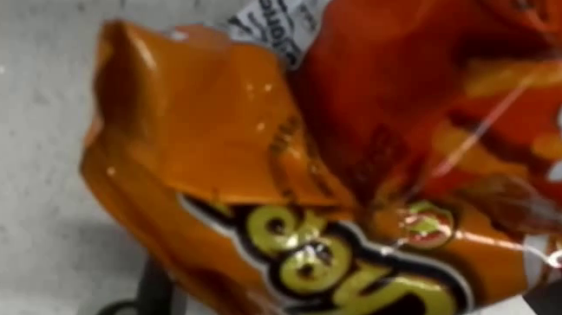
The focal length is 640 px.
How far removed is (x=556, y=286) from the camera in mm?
149

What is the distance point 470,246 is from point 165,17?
8.1 cm

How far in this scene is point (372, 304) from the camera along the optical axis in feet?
0.333

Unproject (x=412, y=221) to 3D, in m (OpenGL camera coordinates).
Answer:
(0.021, -0.010, -0.101)

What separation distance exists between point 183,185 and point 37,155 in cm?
7.1

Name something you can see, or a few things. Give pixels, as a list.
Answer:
- crumpled bag [455,46]

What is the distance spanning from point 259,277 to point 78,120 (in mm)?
73

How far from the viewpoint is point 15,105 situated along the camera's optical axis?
146mm

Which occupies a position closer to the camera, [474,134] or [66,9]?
[474,134]

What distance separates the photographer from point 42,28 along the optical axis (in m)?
0.139

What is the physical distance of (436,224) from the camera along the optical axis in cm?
10.2

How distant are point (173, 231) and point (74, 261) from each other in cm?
8.0

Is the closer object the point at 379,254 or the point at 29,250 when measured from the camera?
the point at 379,254

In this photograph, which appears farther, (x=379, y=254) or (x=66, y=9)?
(x=66, y=9)

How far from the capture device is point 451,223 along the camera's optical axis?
10.2 centimetres

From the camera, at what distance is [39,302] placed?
0.173 m

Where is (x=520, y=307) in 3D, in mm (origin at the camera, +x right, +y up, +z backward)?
(69, -44, -188)

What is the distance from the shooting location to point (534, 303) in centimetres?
16.1
